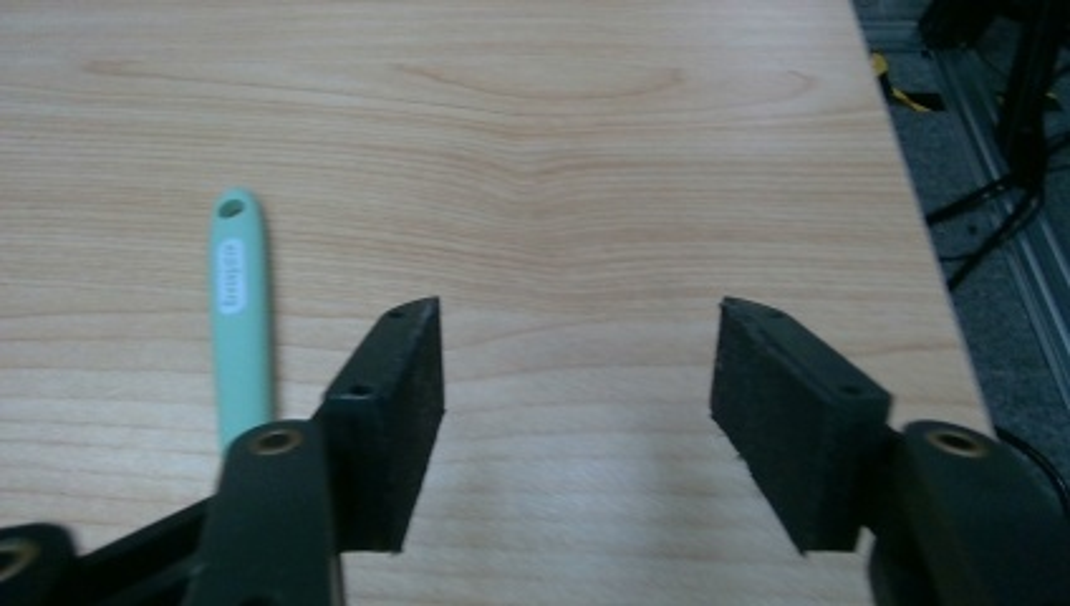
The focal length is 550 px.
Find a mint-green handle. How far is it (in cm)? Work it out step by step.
Location: (241, 316)
Endpoints: (213, 324), (273, 322)
Span in pixels = √((273 − 213)² + (324 − 322)²) = 60 px
Physical span ≈ 1.4 cm
Depth = focal length × physical span ÷ span in pixels = 550 × 1.4 ÷ 60 = 12.8 cm
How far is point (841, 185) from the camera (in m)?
0.157
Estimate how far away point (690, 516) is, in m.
0.117
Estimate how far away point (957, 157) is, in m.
1.052
